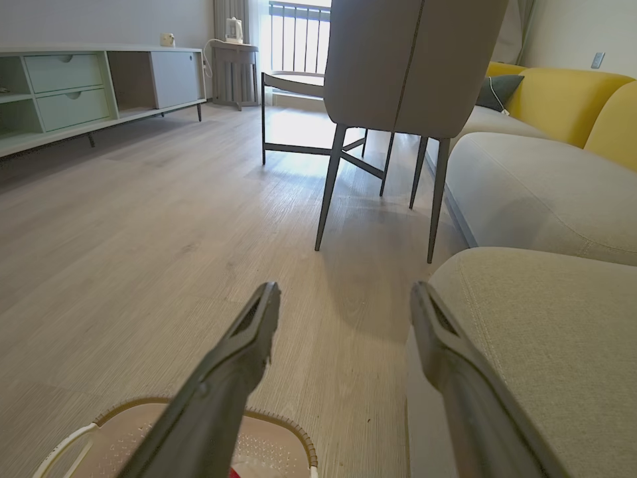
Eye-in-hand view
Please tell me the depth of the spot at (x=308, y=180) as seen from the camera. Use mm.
Around 1680 mm

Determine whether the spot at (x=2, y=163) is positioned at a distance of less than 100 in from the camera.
Yes

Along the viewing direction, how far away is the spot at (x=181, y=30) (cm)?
Around 290 cm

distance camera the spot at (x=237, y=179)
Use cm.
Around 164 cm

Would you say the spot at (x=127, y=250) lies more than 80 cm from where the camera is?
Yes

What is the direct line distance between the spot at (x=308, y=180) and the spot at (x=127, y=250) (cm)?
Around 89 cm

